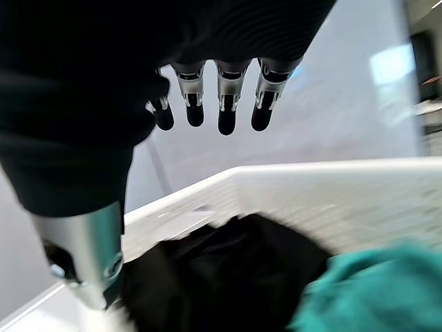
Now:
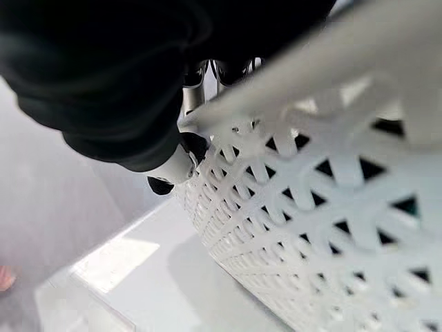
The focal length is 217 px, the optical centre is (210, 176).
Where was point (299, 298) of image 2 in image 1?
out of view
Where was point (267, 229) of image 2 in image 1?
out of view
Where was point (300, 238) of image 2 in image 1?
out of view
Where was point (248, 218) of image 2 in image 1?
out of view
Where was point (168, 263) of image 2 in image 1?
out of view
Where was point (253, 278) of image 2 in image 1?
out of view
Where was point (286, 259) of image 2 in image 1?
out of view
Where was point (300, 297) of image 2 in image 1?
out of view
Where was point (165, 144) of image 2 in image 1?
on the gripper
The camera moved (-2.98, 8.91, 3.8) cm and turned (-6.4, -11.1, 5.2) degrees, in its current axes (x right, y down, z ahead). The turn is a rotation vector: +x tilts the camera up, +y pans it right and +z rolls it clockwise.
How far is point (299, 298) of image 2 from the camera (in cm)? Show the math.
In image 1: out of view, so can't triangulate
Estimated depth ≈ 11.4 cm
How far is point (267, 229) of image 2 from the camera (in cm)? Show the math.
In image 1: out of view, so can't triangulate
Estimated depth ≈ 10.1 cm
